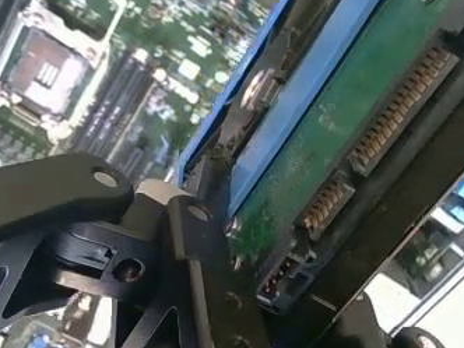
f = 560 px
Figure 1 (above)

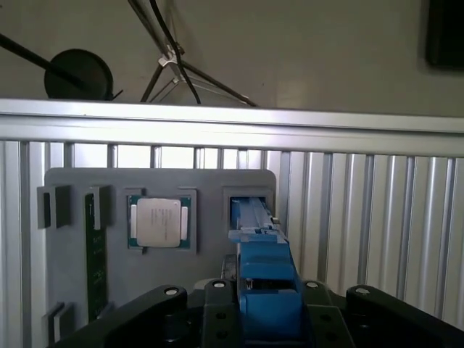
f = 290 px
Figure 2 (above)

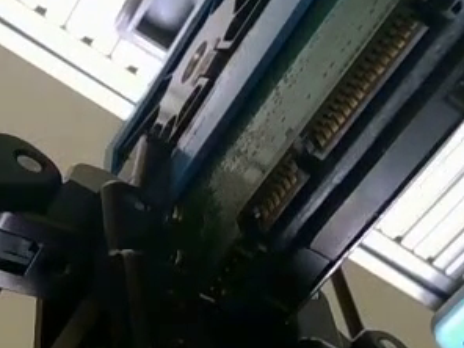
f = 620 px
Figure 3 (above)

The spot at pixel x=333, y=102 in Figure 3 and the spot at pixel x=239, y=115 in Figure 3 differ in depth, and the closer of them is the spot at pixel x=333, y=102 in Figure 3.
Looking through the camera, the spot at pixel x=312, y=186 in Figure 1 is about 10.9 cm away.
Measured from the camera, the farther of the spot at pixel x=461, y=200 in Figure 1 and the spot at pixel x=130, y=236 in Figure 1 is the spot at pixel x=461, y=200 in Figure 1.
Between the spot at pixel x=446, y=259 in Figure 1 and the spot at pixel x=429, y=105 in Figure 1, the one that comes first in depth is the spot at pixel x=429, y=105 in Figure 1.
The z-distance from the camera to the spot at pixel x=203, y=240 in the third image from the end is 10.6 cm.
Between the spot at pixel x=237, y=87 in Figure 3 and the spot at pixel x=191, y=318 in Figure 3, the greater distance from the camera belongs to the spot at pixel x=237, y=87 in Figure 3.
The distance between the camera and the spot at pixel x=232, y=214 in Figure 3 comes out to 11.6 cm.
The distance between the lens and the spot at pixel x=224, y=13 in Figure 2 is 105.8 cm.
